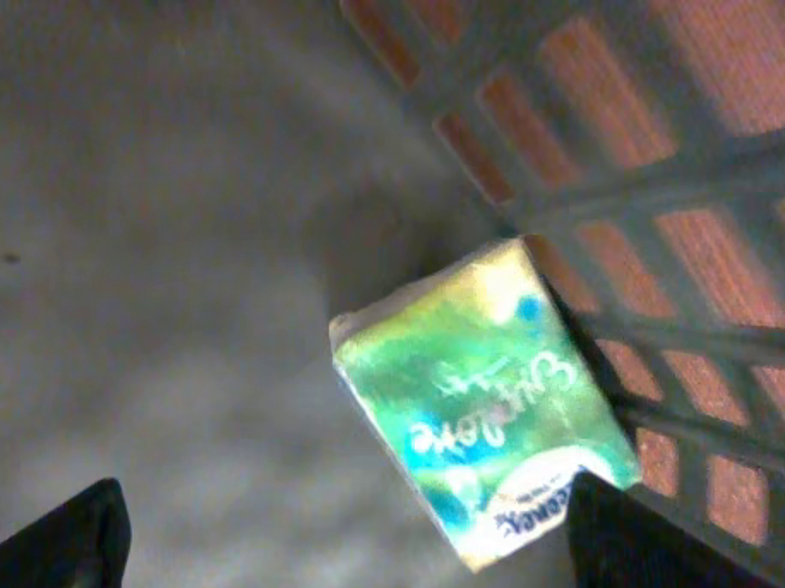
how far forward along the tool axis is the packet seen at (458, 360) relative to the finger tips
40 millimeters
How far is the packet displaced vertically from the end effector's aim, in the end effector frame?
up by 5 millimeters
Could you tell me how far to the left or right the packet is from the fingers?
right by 25 millimeters
